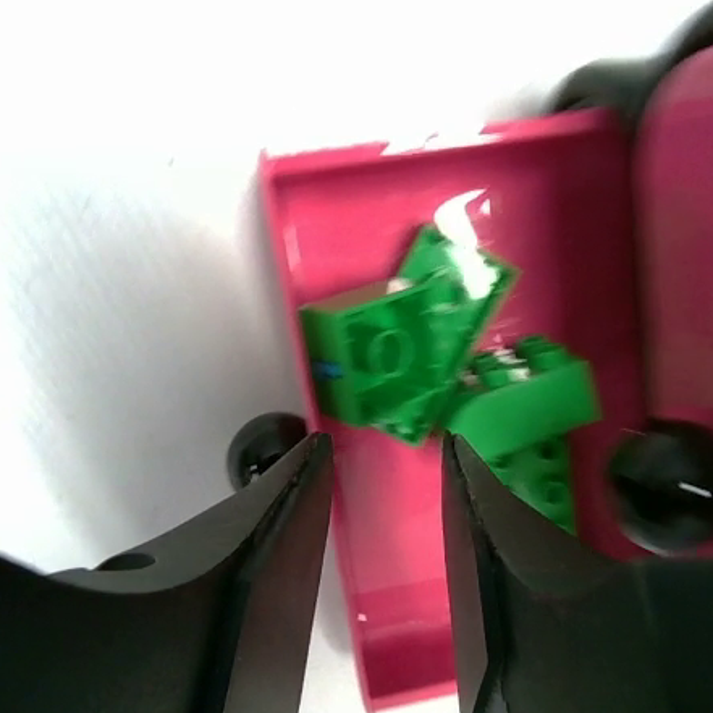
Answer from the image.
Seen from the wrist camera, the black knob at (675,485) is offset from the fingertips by 2.4 in right.
